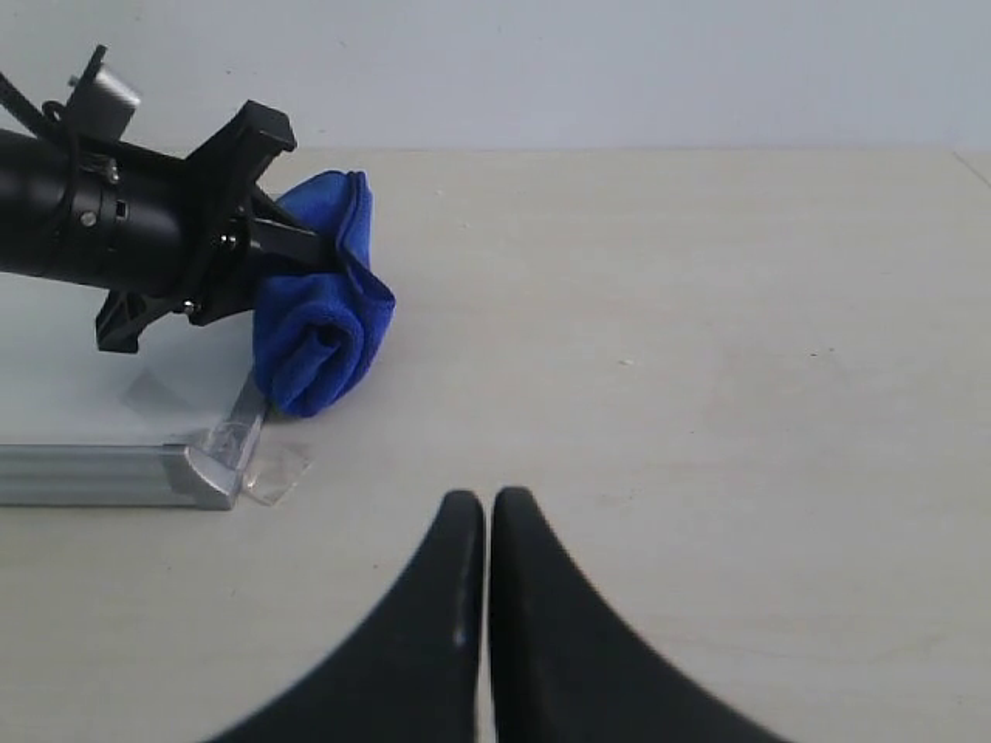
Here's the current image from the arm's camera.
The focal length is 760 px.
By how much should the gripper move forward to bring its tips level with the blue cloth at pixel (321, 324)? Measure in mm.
around 236 millimetres
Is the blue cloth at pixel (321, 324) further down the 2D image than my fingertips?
no
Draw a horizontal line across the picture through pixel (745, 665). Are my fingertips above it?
yes
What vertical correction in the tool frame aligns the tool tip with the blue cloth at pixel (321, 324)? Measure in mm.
45 millimetres down
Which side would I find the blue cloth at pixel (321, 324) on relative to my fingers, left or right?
left
